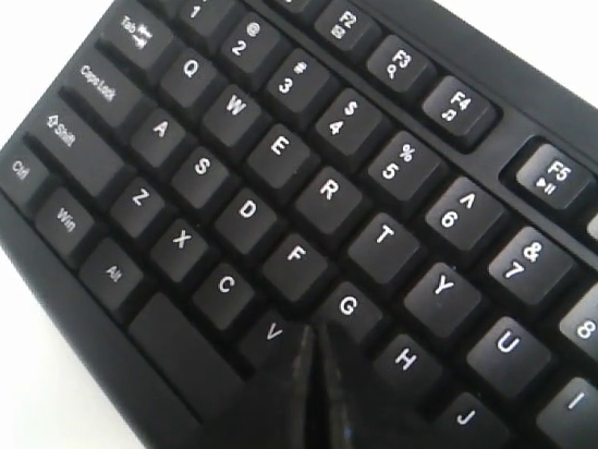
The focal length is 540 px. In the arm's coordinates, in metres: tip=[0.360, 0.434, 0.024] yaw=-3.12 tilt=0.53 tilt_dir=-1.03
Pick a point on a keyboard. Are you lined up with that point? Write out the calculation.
Keyboard: at (235, 169)
Spot straight below the gripper: (331, 379)
Error right in the picture ≈ -0.030 m
Error up in the picture ≈ 0.056 m
Picture right, in the arm's axes = (cos(yaw), sin(yaw)) = (cos(-3.12), sin(-3.12)) = (-1.000, -0.022)
Picture up, in the arm's axes = (-sin(yaw), cos(yaw)) = (0.022, -1.000)
Move = error right × picture right + error up × picture up = -0.030 × (-1.000, -0.022) + 0.056 × (0.022, -1.000) = (0.031, -0.055) m
New position = tip + move = (0.360, 0.434) + (0.031, -0.055) = (0.391, 0.379) m
Length of the move = √(0.031² + (-0.055)²) = 0.063 m
Lined up (within 0.02 m)? 0.063 ≥ 0.02, so no
